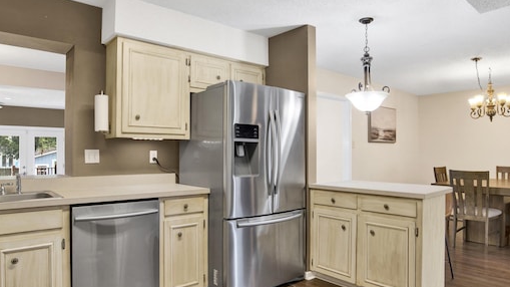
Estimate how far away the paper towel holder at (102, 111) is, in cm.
266.0
